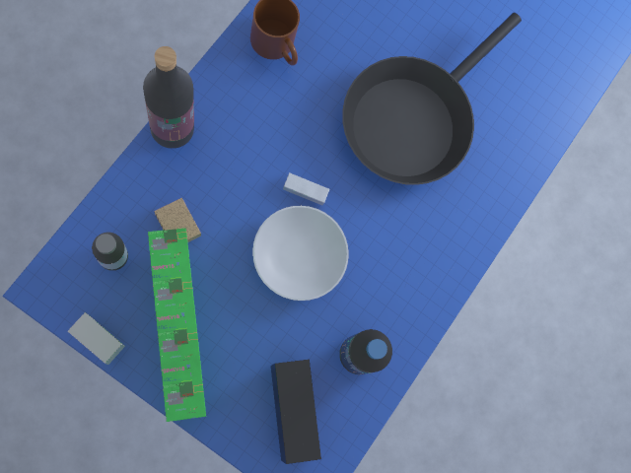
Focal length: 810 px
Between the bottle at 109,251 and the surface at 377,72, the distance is 0.58 m.
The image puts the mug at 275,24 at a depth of 1.48 m.
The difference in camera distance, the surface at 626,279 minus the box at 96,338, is 1.16 m.
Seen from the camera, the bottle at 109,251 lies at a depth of 1.25 m.
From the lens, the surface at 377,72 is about 1.46 m away.
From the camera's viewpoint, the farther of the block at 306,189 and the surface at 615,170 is the surface at 615,170.
